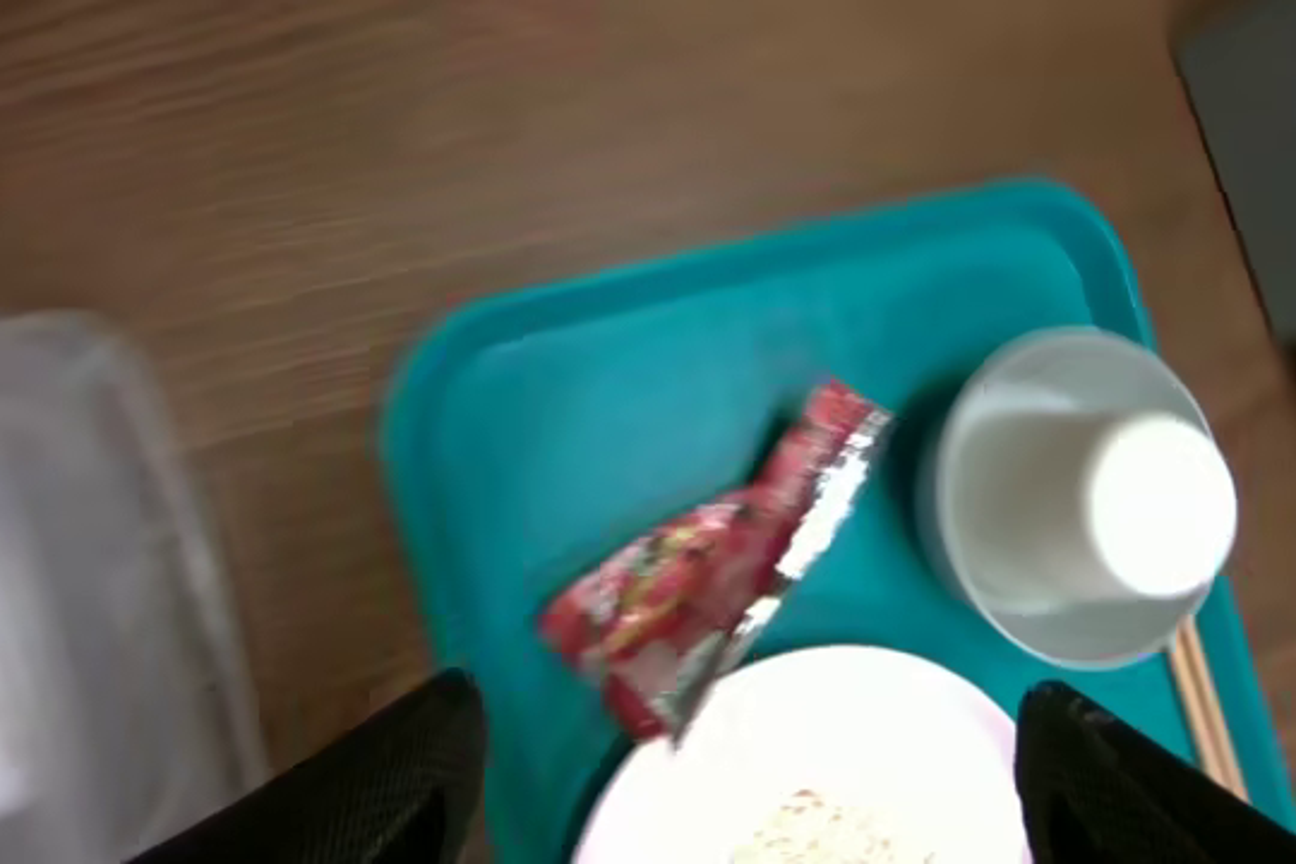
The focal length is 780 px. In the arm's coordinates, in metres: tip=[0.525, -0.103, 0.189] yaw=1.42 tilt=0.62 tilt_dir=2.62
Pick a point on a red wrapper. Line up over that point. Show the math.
Red wrapper: pixel (704, 570)
Spot straight below the gripper: (621, 592)
Error right in the picture: about 0.028 m
Error up in the picture: about 0.007 m
Picture right, in the arm's axes = (cos(yaw), sin(yaw)) = (cos(1.42), sin(1.42)) = (0.150, 0.989)
Picture up, in the arm's axes = (-sin(yaw), cos(yaw)) = (-0.989, 0.150)
Move = error right * picture right + error up * picture up = 0.028 * (0.150, 0.989) + 0.007 * (-0.989, 0.150) = (-0.003, 0.029) m
New position = tip + move = (0.525, -0.103) + (-0.003, 0.029) = (0.522, -0.074) m
Distance to move = sqrt((-0.003)^2 + 0.029^2) = 0.029 m
Lined up to begin with (within 0.02 m)? 0.029 >= 0.02, so no
